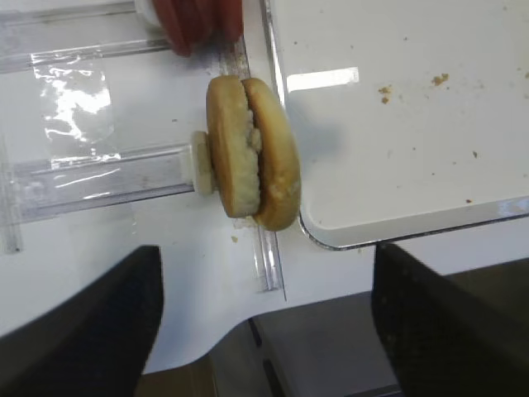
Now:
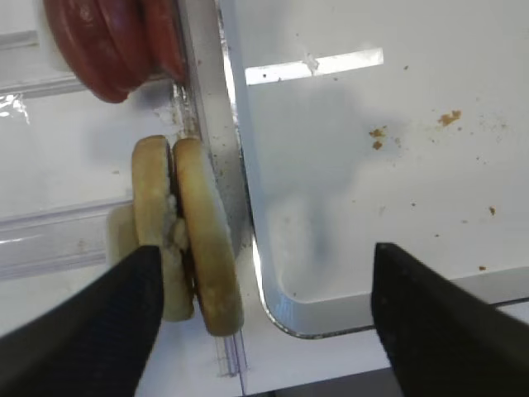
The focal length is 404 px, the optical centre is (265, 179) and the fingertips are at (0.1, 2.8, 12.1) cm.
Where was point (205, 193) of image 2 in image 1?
[276, 107]
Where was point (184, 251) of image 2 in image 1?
[258, 152]
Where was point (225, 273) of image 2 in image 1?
[294, 164]
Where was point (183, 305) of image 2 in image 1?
[256, 195]
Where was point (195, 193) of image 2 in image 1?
[269, 107]
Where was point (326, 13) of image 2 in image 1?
out of view
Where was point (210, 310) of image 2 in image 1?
[278, 196]
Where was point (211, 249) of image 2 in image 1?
[283, 146]
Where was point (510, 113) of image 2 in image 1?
[486, 76]
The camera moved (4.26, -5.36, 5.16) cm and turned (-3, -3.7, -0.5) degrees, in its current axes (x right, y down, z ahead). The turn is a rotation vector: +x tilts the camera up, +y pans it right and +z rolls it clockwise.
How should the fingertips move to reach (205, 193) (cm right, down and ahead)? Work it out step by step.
Same point in image 1: (276, 107)
Lens distortion: small
Without the rotation = (276, 107) rotated by (3, 3.7, 0.5) degrees = (303, 85)
Shift in y = 85 − 193 = -108 px
Pixels from centre = 85 − 179 = -94 px
Depth = (focal length × move down − pixels from centre × move ahead) / shift = (404 × (-5.36) − (-94) × 5.16) / (-108) = (-2165.44 − (-485.04)) / (-108) = -1680.4 / (-108) = 15.6 cm
Right of the camera = (x − centre x) × depth / focal length = (205 − 265) × 15.6 / 404 = -2.3 cm
Down from the camera = (y − centre y) × depth / focal length = (193 − 179) × 15.6 / 404 = 0.5 cm
From the fingertips = (right, down, depth) − fingertips = (-2.3, 0.5, 15.6) − (0.1, 2.8, 12.1) = (-2.4, -2.3, 3.5) cm
Is that point where the fingertips would close? no
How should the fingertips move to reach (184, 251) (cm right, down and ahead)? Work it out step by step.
Same point in image 1: (258, 152)
Lens distortion: small
Without the rotation = (258, 152) rotated by (3, 3.7, 0.5) degrees = (284, 131)
Shift in y = 131 − 251 = -120 px
Pixels from centre = 131 − 179 = -48 px
Depth = (focal length × move down − pixels from centre × move ahead) / shift = (404 × (-5.36) − (-48) × 5.16) / (-120) = (-2165.44 − (-247.68)) / (-120) = -1917.76 / (-120) = 16.0 cm
Right of the camera = (x − centre x) × depth / focal length = (184 − 265) × 16.0 / 404 = -3.2 cm
Down from the camera = (y − centre y) × depth / focal length = (251 − 179) × 16.0 / 404 = 2.9 cm
From the fingertips = (right, down, depth) − fingertips = (-3.2, 2.9, 16.0) − (0.1, 2.8, 12.1) = (-3.3, 0.1, 3.9) cm
Is that point where the fingertips would close? no
